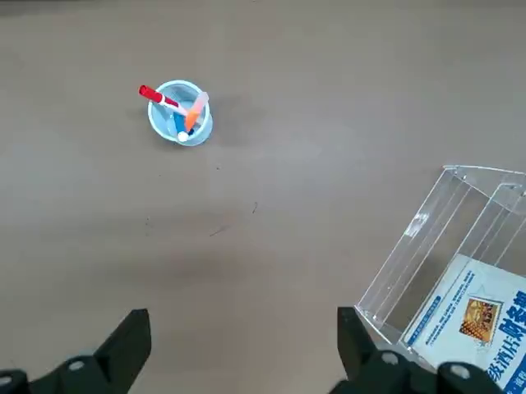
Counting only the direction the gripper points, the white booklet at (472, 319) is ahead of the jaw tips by 10.7 inches.
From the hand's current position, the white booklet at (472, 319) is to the right.
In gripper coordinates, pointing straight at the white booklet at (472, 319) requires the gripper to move down.
